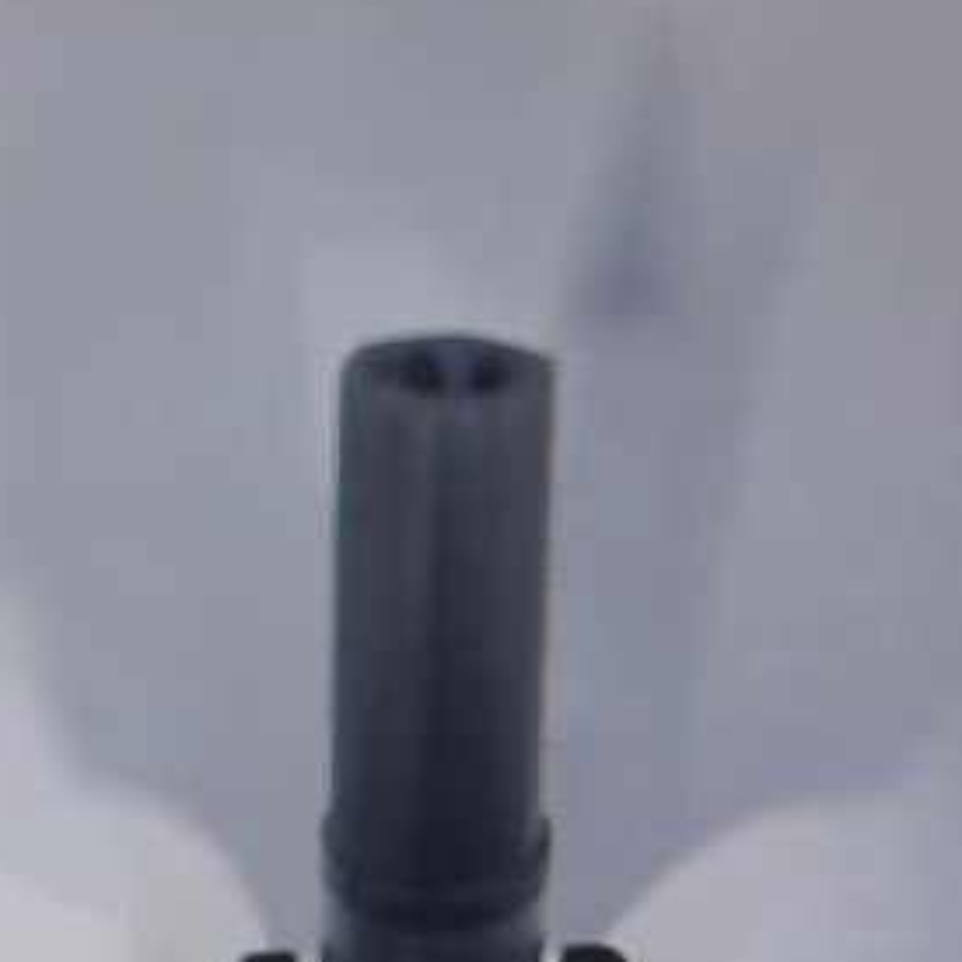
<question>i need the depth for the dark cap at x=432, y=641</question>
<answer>9.6 centimetres.</answer>
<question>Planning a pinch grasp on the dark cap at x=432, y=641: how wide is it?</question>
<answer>1.2 centimetres.</answer>
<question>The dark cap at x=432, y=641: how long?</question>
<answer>3.5 centimetres.</answer>
